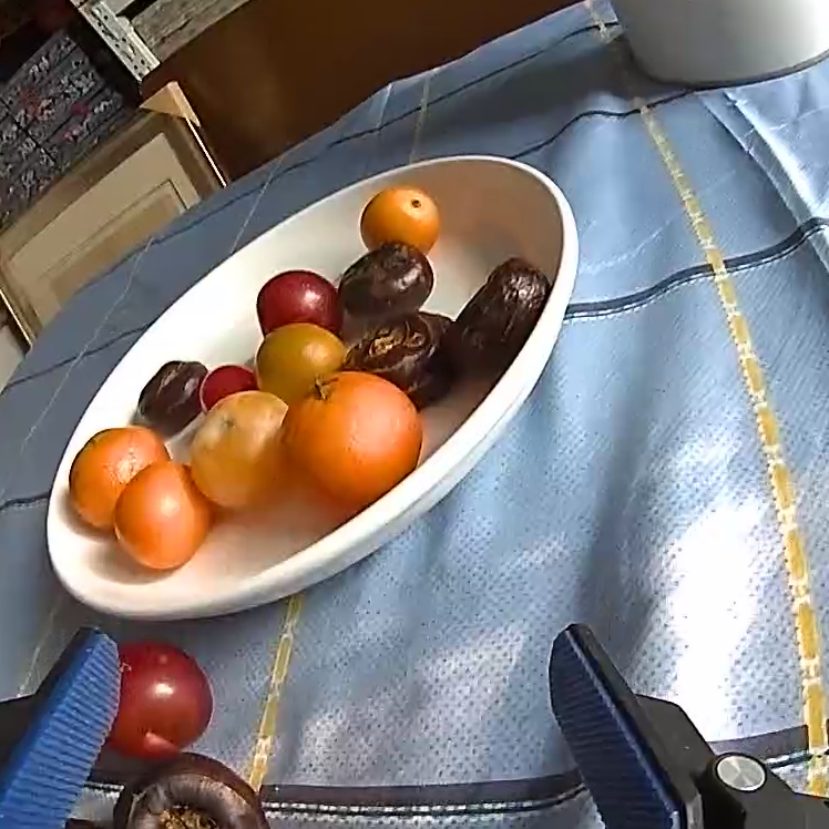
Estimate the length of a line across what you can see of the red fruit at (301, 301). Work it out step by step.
Actual size ~ 3.5 cm
Opposite edges: (257, 302), (339, 301)
Size in pixels = sqrt((339 - 257)**2 + (302 - 301)**2) = 82 px
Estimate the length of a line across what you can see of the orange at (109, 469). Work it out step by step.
Actual size ~ 4.6 cm
Opposite edges: (77, 511), (144, 427)
Size in pixels = sqrt((144 - 77)**2 + (511 - 427)**2) = 107 px
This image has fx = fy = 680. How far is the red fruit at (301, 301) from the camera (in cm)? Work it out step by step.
Distance from the camera = focal length * actual size / size in pixels = 680 * 3.5 / 82 = 29.0 cm
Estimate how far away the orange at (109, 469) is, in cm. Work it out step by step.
Distance from the camera = focal length * actual size / size in pixels = 680 * 4.6 / 107 = 29.2 cm
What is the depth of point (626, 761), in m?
0.081
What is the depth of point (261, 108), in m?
1.121
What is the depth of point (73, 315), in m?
0.664
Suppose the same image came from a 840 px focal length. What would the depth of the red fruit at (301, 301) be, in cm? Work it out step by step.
Distance from the camera = focal length * actual size / size in pixels = 840 * 3.5 / 82 = 35.9 cm
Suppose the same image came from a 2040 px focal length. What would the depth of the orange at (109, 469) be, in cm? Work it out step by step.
Distance from the camera = focal length * actual size / size in pixels = 2040 * 4.6 / 107 = 87.7 cm
